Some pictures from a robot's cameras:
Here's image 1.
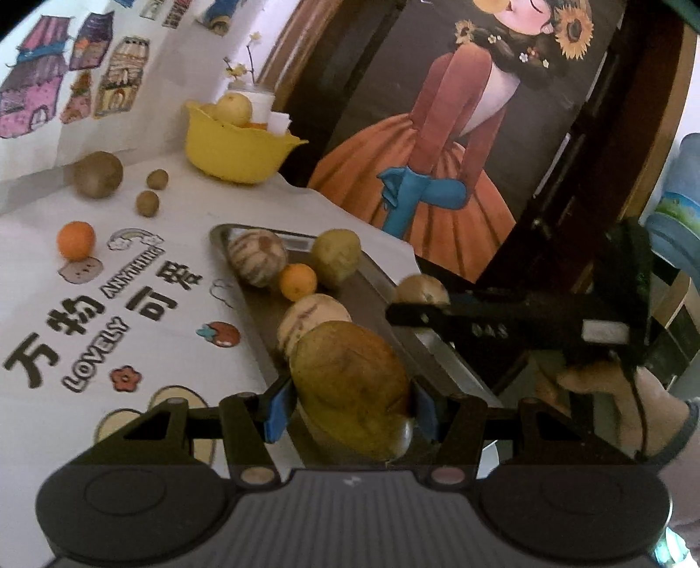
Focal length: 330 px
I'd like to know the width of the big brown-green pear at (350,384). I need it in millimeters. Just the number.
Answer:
49
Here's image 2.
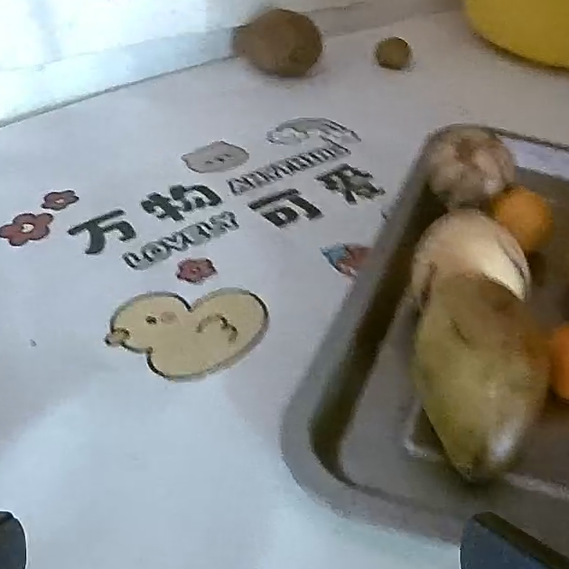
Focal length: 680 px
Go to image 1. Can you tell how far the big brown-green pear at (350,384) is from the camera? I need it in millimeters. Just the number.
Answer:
127
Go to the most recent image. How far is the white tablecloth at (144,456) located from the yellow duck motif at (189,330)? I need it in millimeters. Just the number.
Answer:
69
